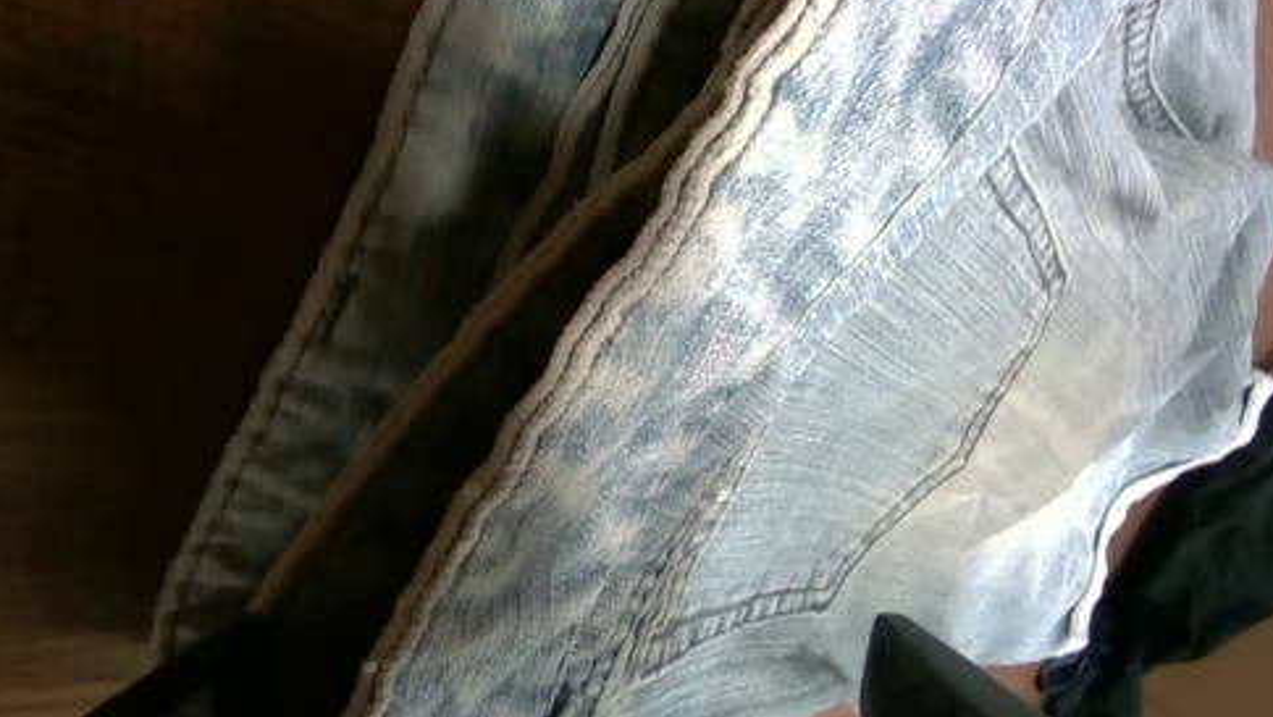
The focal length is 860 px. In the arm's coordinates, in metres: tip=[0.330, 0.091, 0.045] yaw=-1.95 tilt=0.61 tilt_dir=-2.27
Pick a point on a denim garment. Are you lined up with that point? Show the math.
Denim garment: pixel (901, 353)
Where the gripper would land if lowered vertically: (362, 369)
Gap right in the picture ≈ 0.123 m
Gap up in the picture ≈ -0.035 m
Picture right, in the arm's axes = (cos(yaw), sin(yaw)) = (cos(-1.95), sin(-1.95)) = (-0.370, -0.929)
Picture up, in the arm's axes = (-sin(yaw), cos(yaw)) = (0.929, -0.370)
Move = gap right * picture right + gap up * picture up = 0.123 * (-0.370, -0.929) + (-0.035) * (0.929, -0.370) = (-0.078, -0.101) m
Target = tip + move = (0.330, 0.091) + (-0.078, -0.101) = (0.252, -0.010) m
Length of the move = sqrt((-0.078)^2 + (-0.101)^2) = 0.128 m
Lined up (within 0.02 m)? 0.128 >= 0.02, so no
